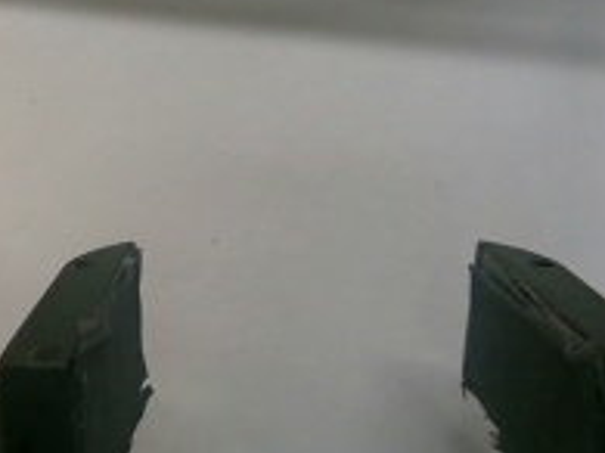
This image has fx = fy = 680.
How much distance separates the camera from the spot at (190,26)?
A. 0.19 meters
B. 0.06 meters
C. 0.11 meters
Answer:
A
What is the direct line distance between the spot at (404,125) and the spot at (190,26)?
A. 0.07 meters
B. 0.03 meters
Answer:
A
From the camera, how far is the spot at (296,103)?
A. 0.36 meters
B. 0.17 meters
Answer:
B
